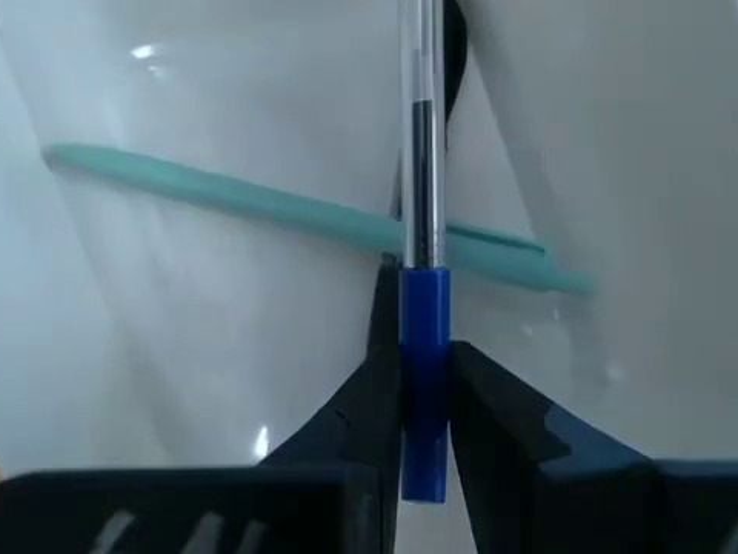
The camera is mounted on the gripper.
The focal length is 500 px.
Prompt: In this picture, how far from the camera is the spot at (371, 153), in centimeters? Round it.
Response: Roughly 14 cm.

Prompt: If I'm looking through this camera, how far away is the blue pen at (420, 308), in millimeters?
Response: Roughly 96 mm.

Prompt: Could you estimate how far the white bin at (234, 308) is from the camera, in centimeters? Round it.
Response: Roughly 14 cm.

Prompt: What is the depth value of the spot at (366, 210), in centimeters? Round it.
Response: Roughly 14 cm.

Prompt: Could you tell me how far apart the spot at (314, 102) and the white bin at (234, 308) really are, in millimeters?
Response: Roughly 63 mm.

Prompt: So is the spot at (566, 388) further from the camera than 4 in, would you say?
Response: Yes.

